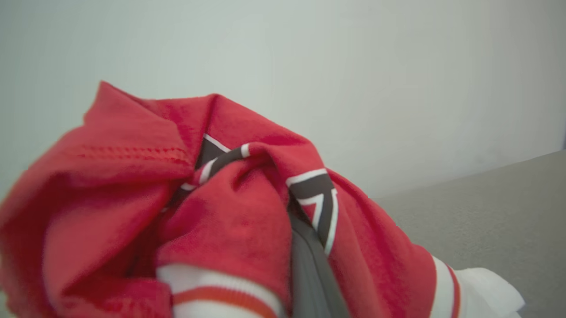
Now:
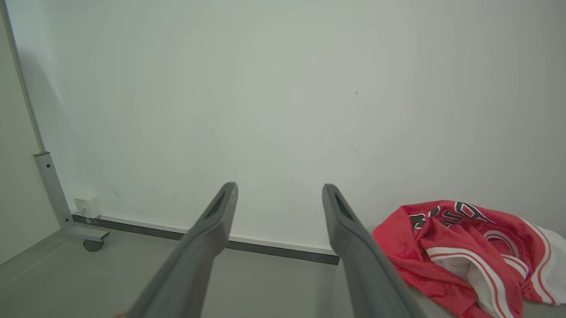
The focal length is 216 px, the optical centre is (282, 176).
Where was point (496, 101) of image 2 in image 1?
[355, 99]
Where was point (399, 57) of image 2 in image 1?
[270, 85]
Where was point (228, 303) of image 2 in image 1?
out of view
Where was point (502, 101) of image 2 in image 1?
[359, 98]
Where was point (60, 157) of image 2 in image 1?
out of view
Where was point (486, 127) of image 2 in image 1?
[355, 121]
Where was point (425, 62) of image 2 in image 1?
[292, 85]
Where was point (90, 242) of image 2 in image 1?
out of view
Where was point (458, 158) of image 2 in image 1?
[346, 150]
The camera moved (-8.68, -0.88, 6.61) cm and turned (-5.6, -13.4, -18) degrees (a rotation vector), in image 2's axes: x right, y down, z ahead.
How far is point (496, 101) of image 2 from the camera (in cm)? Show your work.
Same point in image 1: (355, 99)
Lens distortion: too large to triangulate
Depth ≈ 51.6 cm
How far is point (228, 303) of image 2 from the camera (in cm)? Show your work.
Same point in image 1: out of view, so can't triangulate
Depth ≈ 64.1 cm
